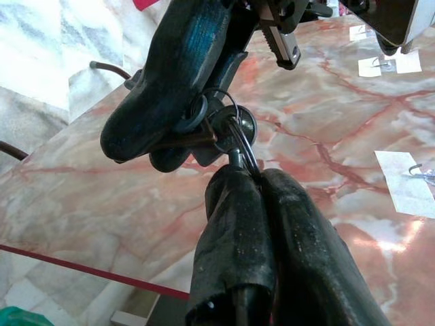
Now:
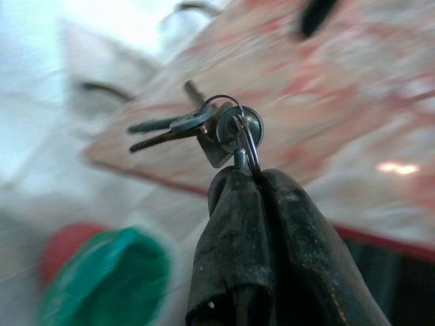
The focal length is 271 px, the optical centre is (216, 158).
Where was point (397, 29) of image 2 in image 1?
[287, 131]
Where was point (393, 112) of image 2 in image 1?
hidden
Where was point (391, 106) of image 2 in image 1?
hidden
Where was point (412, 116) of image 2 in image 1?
hidden
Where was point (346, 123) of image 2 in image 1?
hidden
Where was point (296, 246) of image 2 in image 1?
on the gripper
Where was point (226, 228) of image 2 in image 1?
on the gripper
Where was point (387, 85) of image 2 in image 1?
hidden
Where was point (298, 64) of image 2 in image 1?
hidden
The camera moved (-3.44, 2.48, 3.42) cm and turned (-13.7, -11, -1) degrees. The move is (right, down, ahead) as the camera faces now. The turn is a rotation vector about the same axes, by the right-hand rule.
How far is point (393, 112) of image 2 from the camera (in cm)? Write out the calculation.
Match in image 1: hidden, so can't triangulate
Depth by eye ~ 24.0 cm
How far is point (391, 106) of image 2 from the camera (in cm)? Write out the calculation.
Match in image 1: hidden, so can't triangulate
Depth by eye ~ 24.5 cm
